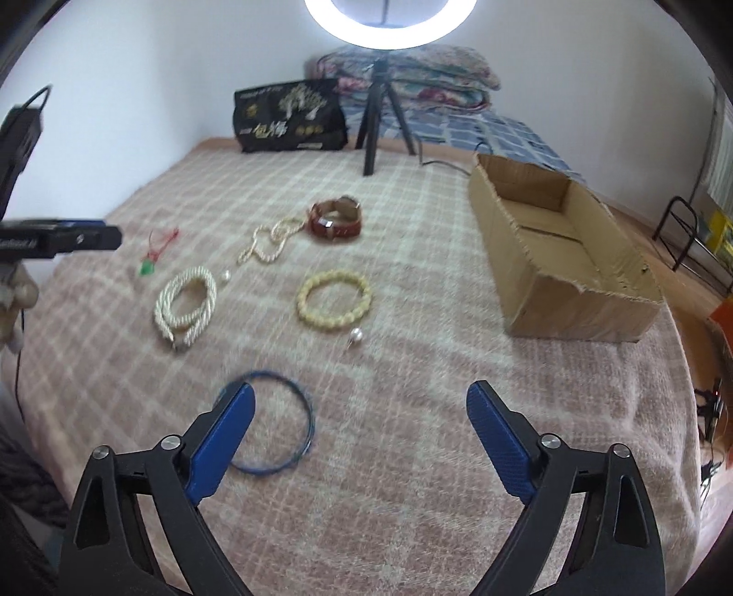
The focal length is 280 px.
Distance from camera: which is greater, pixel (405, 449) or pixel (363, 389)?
Farther: pixel (363, 389)
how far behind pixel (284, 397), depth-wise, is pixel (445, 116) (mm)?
By about 699 millimetres.
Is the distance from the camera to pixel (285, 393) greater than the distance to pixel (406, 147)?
no
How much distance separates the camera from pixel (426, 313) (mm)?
Depth: 212 millimetres.
